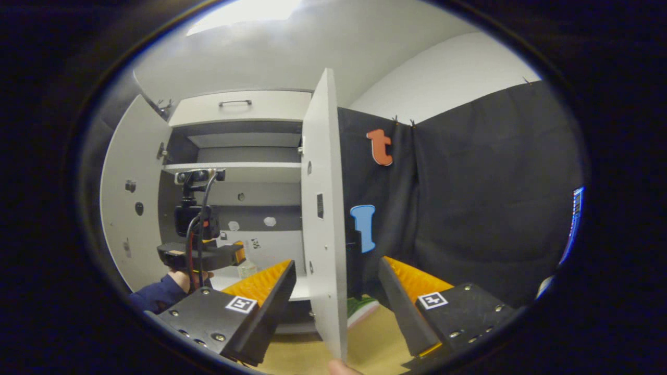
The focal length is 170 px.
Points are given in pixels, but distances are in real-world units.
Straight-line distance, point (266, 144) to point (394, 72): 68.0 inches.
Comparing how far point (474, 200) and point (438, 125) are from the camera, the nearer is point (474, 200).
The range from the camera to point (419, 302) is 2.4 inches.
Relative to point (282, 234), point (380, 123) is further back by 12.6 inches.
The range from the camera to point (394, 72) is 51.8 inches.
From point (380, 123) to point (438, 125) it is 16.0 inches.
